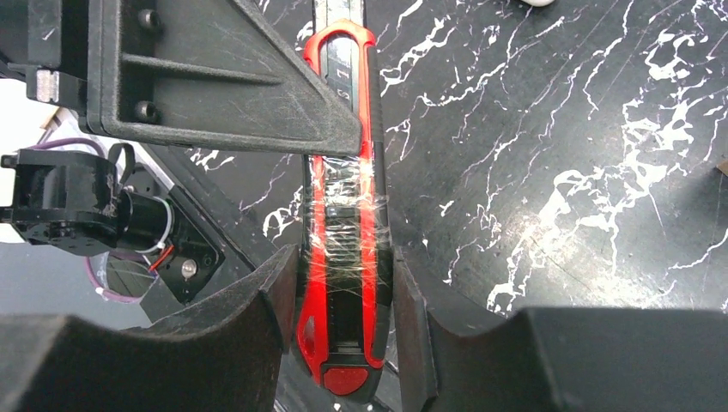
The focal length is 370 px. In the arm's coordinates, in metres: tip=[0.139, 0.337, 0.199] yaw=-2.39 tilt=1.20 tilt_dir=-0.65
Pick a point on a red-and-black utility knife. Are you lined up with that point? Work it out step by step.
Red-and-black utility knife: pixel (344, 285)
Going straight down, the gripper lands at: (345, 253)
Error right in the picture ≈ 0.005 m
Error up in the picture ≈ -0.013 m
Picture right, in the arm's axes = (cos(yaw), sin(yaw)) = (cos(-2.39), sin(-2.39)) = (-0.731, -0.683)
Picture up, in the arm's axes = (-sin(yaw), cos(yaw)) = (0.683, -0.731)
Move = error right × picture right + error up × picture up = 0.005 × (-0.731, -0.683) + (-0.013) × (0.683, -0.731) = (-0.013, 0.006) m
New position = tip + move = (0.139, 0.337) + (-0.013, 0.006) = (0.126, 0.343) m
Length of the move = √((-0.013)² + 0.006²) = 0.014 m
Lined up (within 0.02 m)? 0.014 < 0.02, so yes
